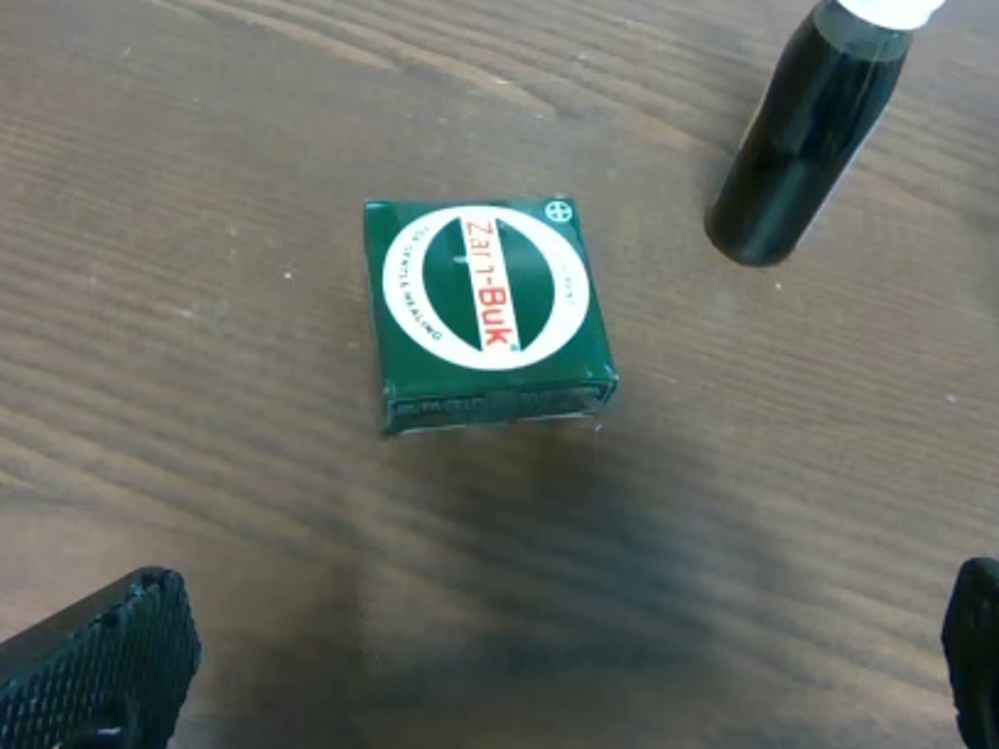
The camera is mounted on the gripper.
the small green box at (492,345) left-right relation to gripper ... left
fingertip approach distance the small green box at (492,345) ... 112 mm
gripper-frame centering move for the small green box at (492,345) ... 14 mm to the left, 23 mm down
